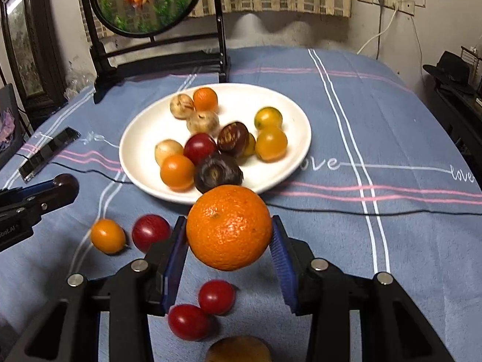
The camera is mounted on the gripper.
To reach the small red fruit at (150, 229), which way would the big orange at (228, 222) need to slide across the image, right or left?

left

which way does the small red fruit at (150, 229) need to move to get to the white plate at (240, 101)? left or right?

right

Which horizontal direction in the frame leads the small red fruit at (150, 229) to the golden round fruit at (242, 355)?

right

